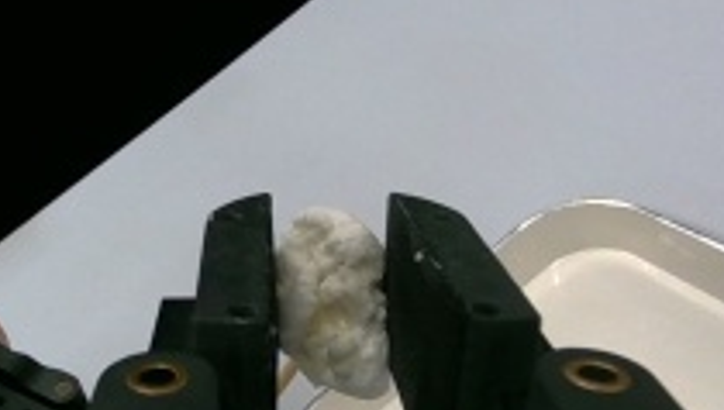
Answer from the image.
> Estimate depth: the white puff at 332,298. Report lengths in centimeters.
~10 centimeters
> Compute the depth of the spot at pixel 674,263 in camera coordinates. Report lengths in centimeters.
~25 centimeters
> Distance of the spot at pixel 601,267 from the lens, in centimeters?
~27 centimeters
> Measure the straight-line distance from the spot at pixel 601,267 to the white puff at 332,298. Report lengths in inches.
~7 inches
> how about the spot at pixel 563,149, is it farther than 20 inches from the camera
no
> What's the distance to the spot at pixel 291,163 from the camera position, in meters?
~0.42 meters
